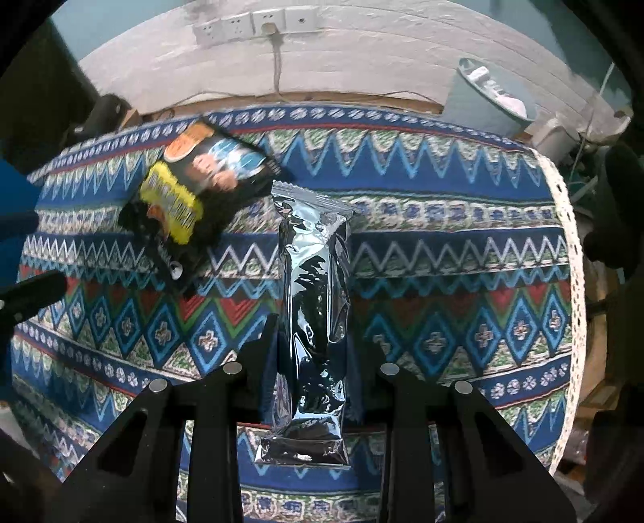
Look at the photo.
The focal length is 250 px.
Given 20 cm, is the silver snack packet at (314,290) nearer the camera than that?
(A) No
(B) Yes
B

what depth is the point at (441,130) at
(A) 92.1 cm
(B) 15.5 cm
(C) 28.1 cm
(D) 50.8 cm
B

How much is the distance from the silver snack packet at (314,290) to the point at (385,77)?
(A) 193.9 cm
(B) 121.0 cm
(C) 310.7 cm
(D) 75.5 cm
D

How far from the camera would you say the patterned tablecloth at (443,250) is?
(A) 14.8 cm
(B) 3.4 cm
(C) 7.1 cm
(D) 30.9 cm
A

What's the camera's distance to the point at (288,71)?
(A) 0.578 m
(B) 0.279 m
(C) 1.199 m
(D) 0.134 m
A

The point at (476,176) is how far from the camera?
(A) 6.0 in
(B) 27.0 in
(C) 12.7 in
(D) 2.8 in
A

